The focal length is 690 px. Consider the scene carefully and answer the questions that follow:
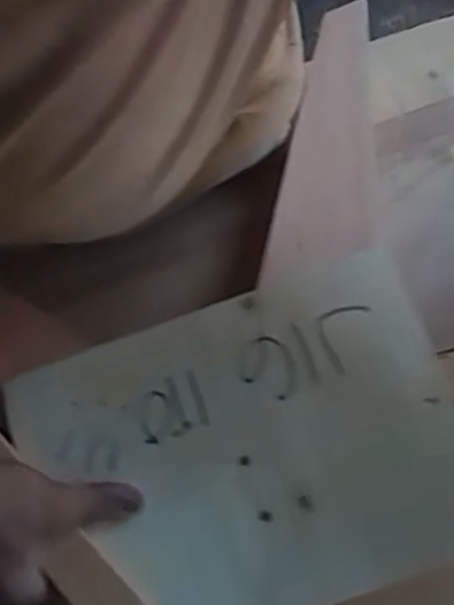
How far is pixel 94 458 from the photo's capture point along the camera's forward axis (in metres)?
0.46

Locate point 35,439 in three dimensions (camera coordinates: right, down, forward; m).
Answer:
(-0.129, 0.092, 0.463)

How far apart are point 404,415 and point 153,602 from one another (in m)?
0.20

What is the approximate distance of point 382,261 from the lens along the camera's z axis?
0.49 m

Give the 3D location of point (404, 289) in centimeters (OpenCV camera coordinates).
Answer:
(12.2, -0.9, 48.3)

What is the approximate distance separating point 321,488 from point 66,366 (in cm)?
19.1

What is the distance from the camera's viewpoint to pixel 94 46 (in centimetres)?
25.5

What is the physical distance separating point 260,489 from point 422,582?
0.11 m

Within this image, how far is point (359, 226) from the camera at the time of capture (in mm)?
506

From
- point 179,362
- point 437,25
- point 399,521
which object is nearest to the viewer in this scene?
point 399,521

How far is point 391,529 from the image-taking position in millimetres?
425

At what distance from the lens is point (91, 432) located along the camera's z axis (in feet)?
1.52

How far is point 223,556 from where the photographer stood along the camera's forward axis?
0.43 m

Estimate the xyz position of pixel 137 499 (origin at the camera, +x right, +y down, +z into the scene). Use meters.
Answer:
(-0.057, 0.127, 0.443)

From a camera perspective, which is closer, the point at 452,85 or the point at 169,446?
the point at 169,446

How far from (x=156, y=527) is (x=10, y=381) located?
0.474 ft

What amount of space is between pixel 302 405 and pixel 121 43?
0.27 meters

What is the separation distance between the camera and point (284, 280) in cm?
49.1

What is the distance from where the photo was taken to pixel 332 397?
459 millimetres

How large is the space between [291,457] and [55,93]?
0.28 m

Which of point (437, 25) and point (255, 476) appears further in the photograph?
point (437, 25)

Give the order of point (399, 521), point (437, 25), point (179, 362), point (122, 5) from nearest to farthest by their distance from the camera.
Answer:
point (122, 5) < point (399, 521) < point (179, 362) < point (437, 25)
